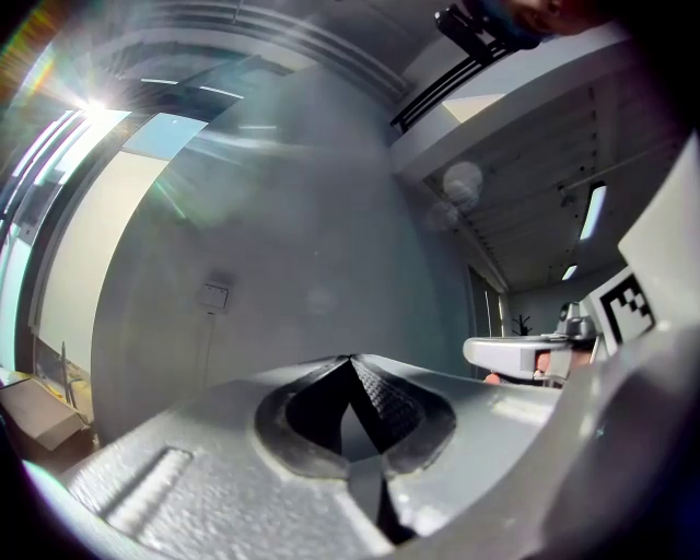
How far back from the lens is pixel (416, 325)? 0.881 m.
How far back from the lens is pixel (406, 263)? 0.978 m.
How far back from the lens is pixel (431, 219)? 1.444 m.
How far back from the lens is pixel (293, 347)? 0.496 m.
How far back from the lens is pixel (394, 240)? 0.965 m.
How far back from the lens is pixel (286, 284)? 0.539 m.
